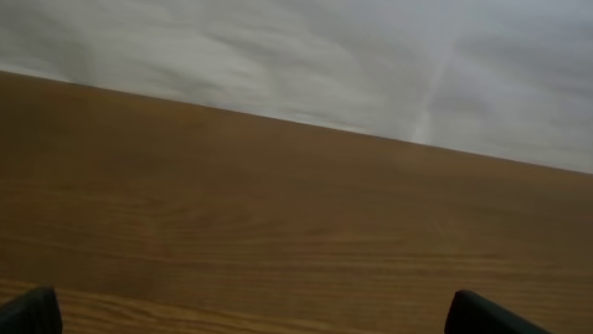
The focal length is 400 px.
Question: Report the point-to-point distance between the spot at <176, 258> and the wall at pixel <258, 30>. Give it in centimetres.
Answer: 36.9 centimeters

Question: Distance of the wall at pixel <258, 30> from the lens? Give it in centimetres.
Answer: 57.7 centimeters

Question: I want the one farther from the camera, the spot at <66, 140> or the spot at <199, 232>.
Answer: the spot at <66, 140>

Question: What's the range from the camera to the spot at <120, 231>? Give it in centimetres.
Answer: 34.8 centimeters

Question: Let me know the depth of the spot at <50, 70>. Give it in centimetres.
Answer: 57.6 centimeters

Question: Is the spot at <235, 198> in excess of 24 centimeters from the lens? Yes or no?
Answer: yes

Question: For this photo, is the spot at <346, 20> or the spot at <176, 258> closer to the camera?
Answer: the spot at <176, 258>

